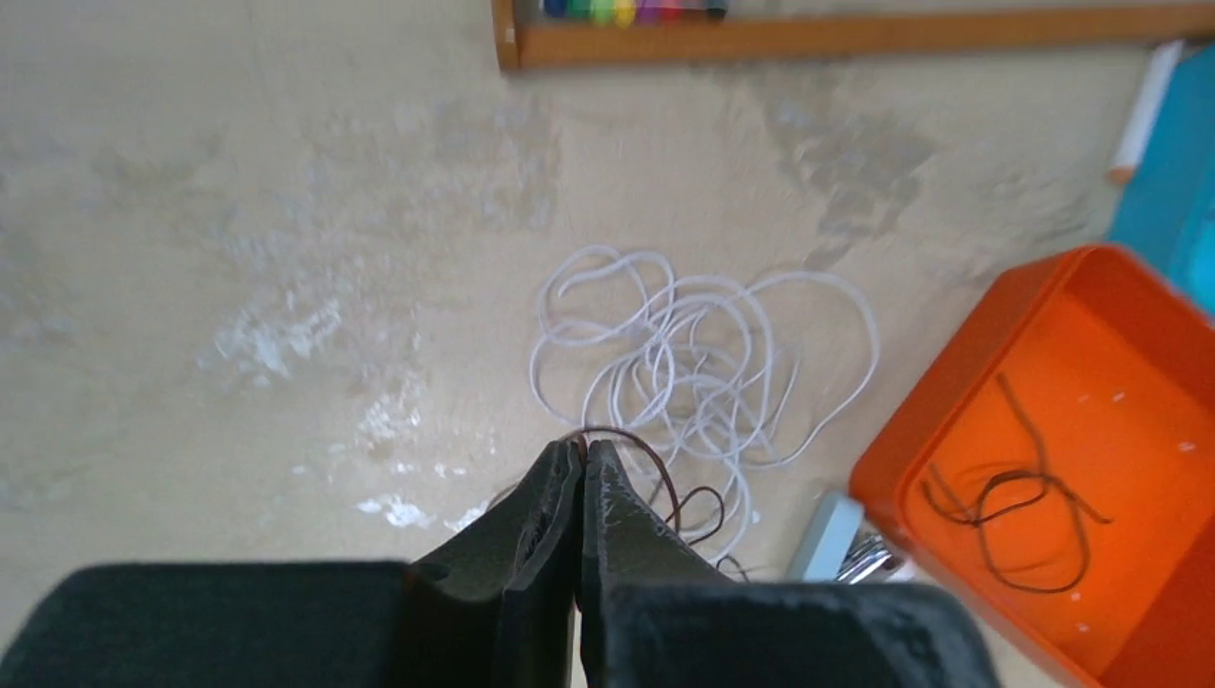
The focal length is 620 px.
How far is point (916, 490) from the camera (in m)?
0.35
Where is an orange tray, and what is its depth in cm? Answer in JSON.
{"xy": [1095, 340], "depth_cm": 36.4}
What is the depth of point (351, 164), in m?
0.35
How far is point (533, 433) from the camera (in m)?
0.34
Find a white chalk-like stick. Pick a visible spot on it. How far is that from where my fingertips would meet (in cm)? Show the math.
Where the fingertips would meet: at (584, 454), depth ≈ 14.8 cm
White chalk-like stick: at (1167, 56), depth ≈ 37.7 cm
Forward = object depth − fingertip depth = 37.7 − 14.8 = 22.9 cm
Right of the fingertips ≈ 34.7 cm
Down from the fingertips ≈ -20.6 cm
Straight-line distance = √(forward² + right² + down²) = √(22.9² + 34.7² + (-20.6)²) = 46.4 cm
